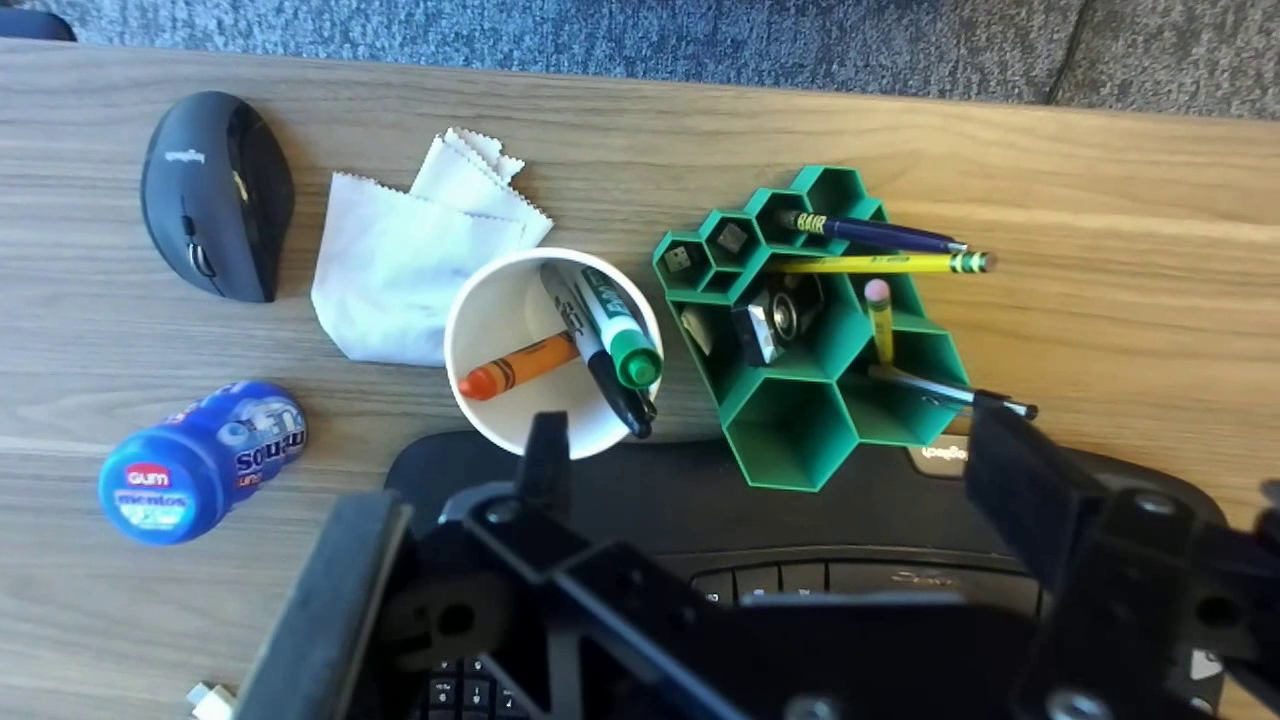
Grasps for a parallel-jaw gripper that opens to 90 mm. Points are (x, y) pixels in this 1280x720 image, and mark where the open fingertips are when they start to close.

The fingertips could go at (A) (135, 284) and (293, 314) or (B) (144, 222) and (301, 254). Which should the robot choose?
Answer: B

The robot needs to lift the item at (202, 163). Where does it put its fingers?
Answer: [[152, 116], [304, 169]]

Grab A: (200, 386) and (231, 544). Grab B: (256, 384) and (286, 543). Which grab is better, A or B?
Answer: A

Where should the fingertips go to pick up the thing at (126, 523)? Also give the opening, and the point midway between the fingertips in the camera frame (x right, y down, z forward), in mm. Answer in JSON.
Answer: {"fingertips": [[144, 403], [243, 531]], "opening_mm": 77, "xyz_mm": [-216, 53, 358]}

